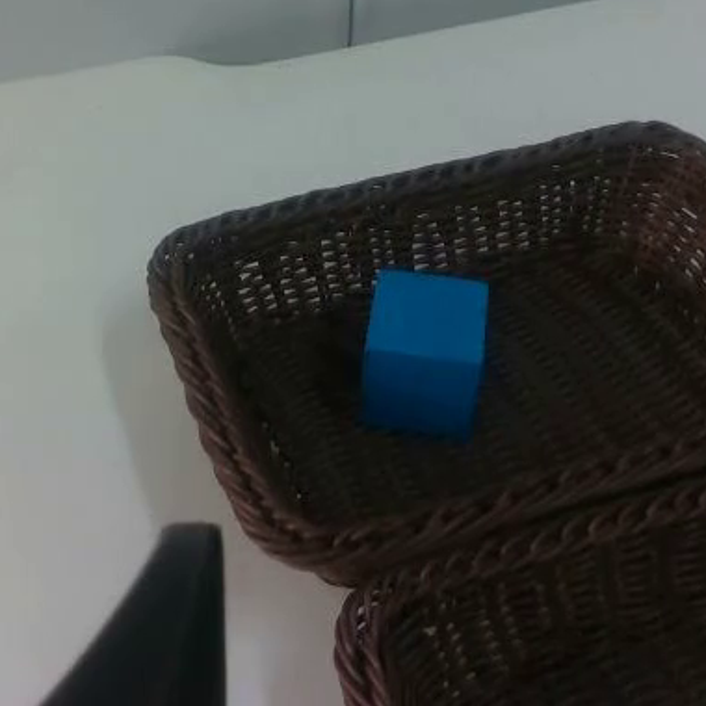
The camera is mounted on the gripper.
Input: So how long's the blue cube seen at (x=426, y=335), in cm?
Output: 6.9
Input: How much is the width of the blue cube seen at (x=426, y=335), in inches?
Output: 1.8
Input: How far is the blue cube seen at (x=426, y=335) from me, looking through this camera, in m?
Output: 0.477
